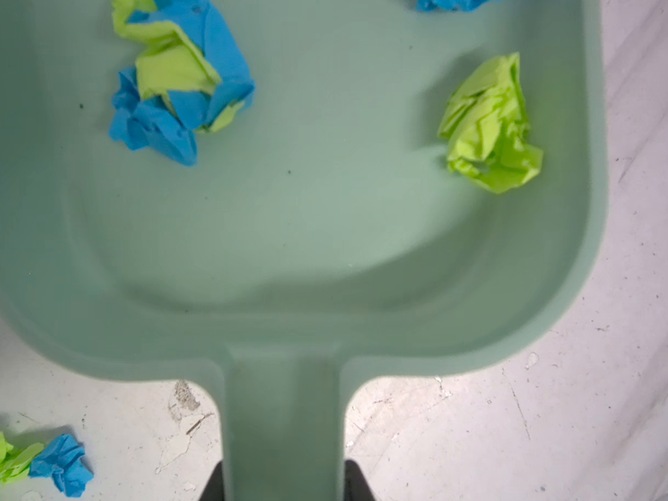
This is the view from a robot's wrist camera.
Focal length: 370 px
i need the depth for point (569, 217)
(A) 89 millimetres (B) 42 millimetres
(A)
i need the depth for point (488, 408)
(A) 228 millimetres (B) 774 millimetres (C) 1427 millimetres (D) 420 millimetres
(A)
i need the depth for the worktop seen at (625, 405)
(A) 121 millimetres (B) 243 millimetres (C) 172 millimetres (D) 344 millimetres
(B)
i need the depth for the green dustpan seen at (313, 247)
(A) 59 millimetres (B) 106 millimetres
(B)
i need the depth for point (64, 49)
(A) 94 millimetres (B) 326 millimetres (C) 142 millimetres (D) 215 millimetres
(A)
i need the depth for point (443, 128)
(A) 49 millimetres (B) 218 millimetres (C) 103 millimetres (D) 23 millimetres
(C)
